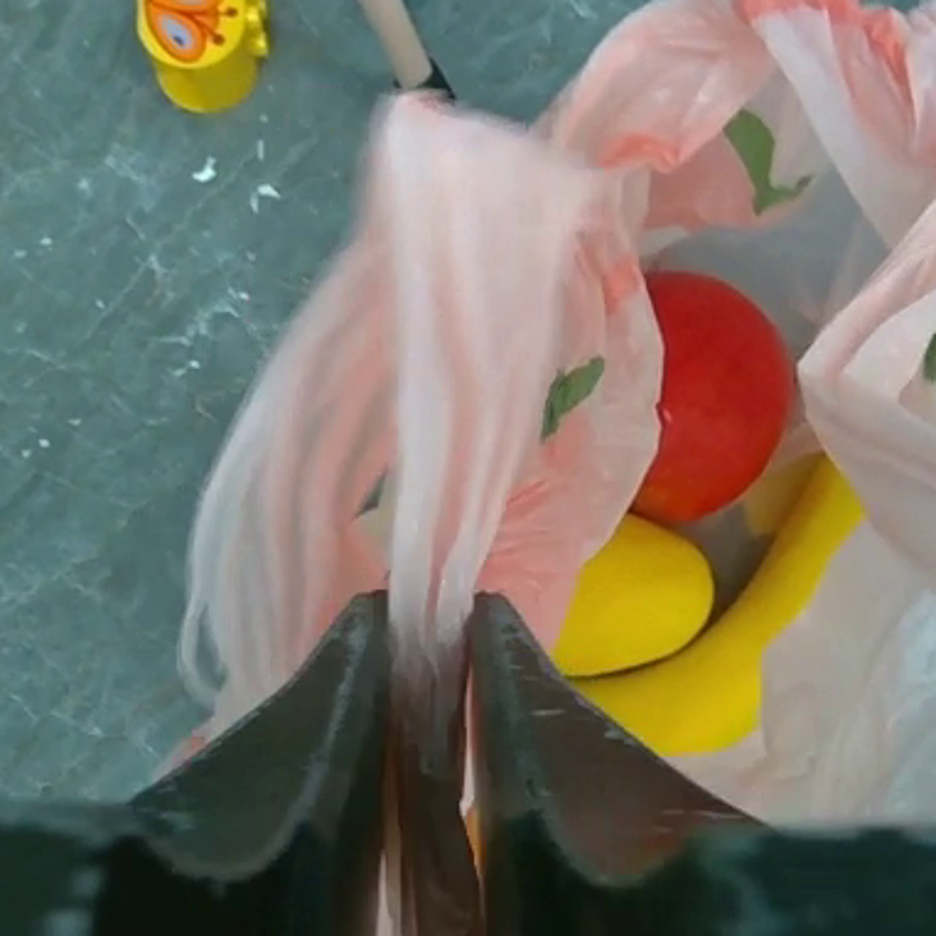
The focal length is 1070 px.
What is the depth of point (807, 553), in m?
0.36
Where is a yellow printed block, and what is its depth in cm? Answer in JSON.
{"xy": [205, 3], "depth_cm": 38.0}
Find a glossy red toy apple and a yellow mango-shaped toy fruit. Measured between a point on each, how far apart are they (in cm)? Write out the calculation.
Glossy red toy apple: pixel (716, 384), depth: about 33.9 cm
Yellow mango-shaped toy fruit: pixel (632, 593), depth: about 34.2 cm
Gap across the image: about 7.2 cm
Depth gap = 34.2 - 33.9 = 0.3 cm
Distance = sqrt(gap across the image^2 + depth gap^2) = sqrt(7.2^2 + 0.3^2) = 7.2 cm
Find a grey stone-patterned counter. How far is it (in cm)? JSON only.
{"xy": [25, 384], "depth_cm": 38.7}
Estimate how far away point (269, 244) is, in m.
0.40
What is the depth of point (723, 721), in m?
0.34
